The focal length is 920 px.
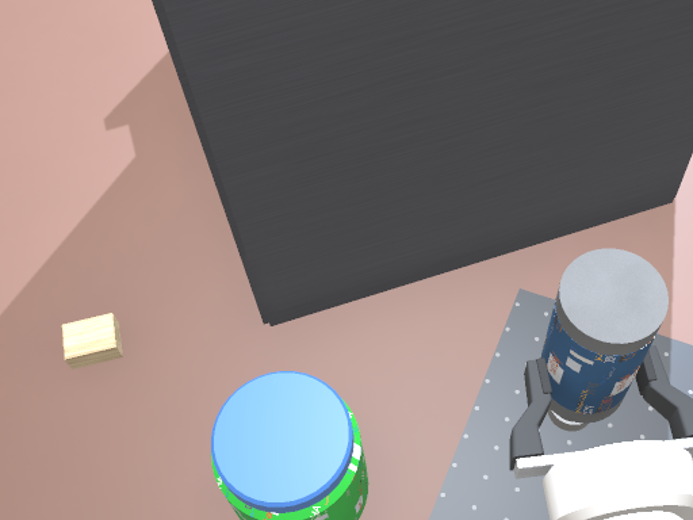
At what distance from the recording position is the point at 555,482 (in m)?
0.491

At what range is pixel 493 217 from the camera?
25.04 inches

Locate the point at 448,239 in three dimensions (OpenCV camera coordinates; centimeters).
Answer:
(7.2, -1.5, 64.2)

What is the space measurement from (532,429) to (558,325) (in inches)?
2.62

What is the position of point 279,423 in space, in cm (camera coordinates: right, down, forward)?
(-3.8, 9.3, 52.5)

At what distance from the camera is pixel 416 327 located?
66.0 cm

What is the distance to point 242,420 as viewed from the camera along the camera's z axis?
528mm

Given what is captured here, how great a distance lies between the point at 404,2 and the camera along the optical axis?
1.461ft

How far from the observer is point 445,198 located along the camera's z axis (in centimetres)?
59.9

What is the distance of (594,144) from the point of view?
598 mm

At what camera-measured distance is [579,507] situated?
473 millimetres

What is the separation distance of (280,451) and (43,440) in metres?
0.211

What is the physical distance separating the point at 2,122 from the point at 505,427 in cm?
49.7

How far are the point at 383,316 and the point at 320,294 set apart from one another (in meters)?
0.050

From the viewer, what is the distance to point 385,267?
648mm

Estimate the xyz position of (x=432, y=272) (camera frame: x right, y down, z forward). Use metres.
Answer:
(0.063, 0.009, 0.675)

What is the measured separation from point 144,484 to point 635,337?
0.340 m

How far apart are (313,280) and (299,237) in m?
0.057
